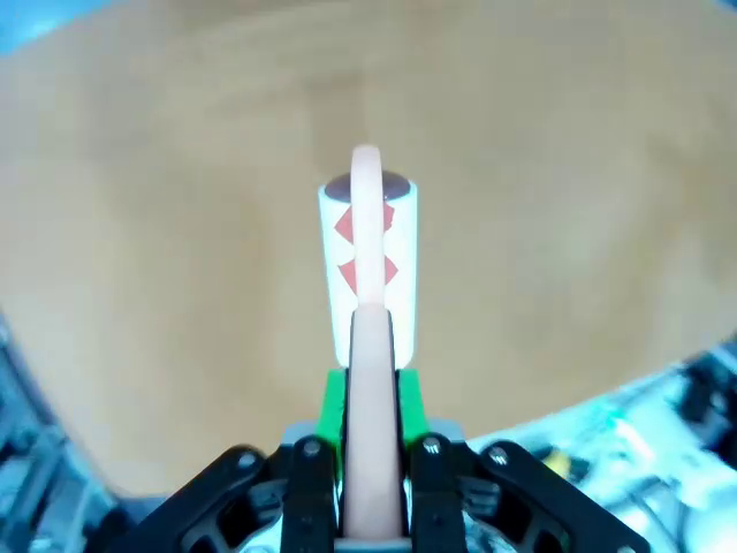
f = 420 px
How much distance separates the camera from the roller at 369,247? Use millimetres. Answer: Around 149 millimetres.
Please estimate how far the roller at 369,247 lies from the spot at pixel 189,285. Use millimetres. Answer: Around 298 millimetres.
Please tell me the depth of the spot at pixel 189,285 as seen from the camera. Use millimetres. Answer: Around 388 millimetres.
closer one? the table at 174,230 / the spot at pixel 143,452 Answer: The table at 174,230.
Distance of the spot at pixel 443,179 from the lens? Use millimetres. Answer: Around 389 millimetres.
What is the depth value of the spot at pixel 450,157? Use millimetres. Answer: Around 381 millimetres.
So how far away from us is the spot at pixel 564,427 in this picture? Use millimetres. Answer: Around 703 millimetres.
